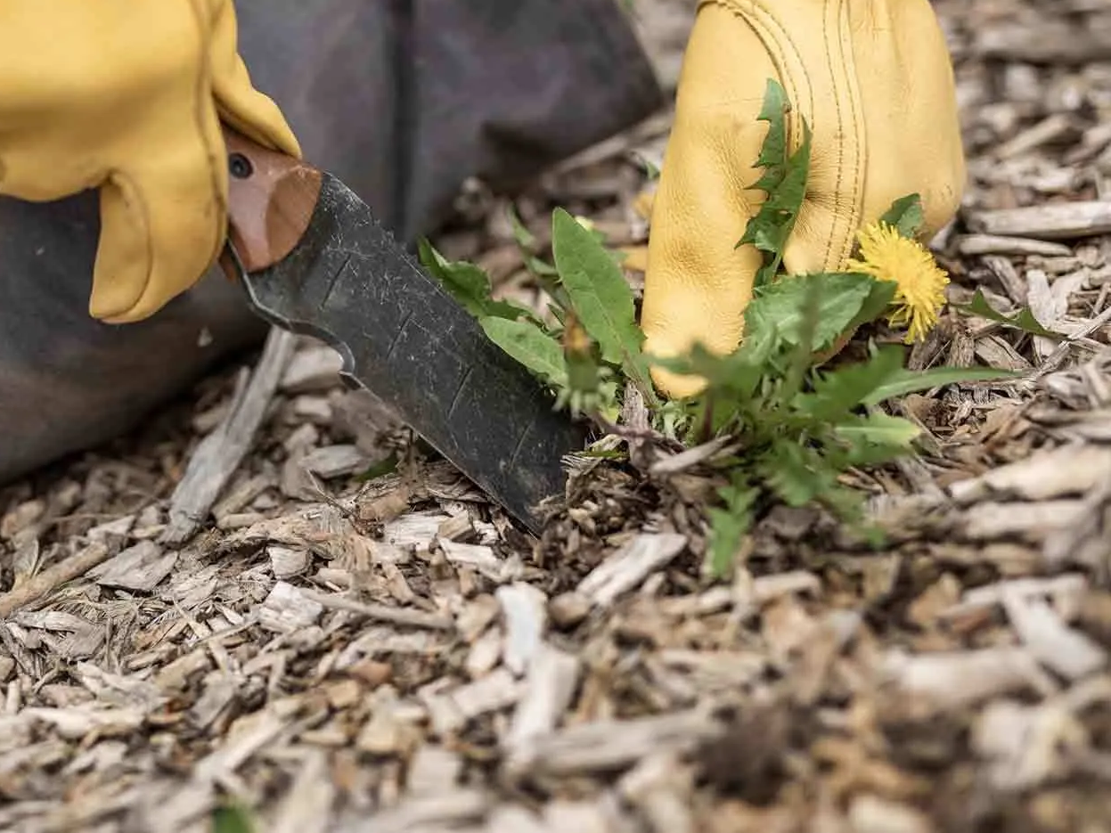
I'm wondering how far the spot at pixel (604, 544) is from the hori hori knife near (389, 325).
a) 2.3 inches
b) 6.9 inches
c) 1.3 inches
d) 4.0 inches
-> d)
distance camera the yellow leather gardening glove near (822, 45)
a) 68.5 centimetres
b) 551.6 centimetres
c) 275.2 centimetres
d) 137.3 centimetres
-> a)
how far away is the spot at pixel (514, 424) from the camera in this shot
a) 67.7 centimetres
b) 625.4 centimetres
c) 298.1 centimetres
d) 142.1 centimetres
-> a)
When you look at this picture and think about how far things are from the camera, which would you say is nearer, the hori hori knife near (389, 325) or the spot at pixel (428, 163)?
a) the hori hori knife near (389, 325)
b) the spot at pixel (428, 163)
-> a)
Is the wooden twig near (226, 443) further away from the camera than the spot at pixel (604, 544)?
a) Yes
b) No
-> a)
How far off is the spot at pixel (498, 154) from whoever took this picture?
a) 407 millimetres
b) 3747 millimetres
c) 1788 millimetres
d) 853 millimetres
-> d)
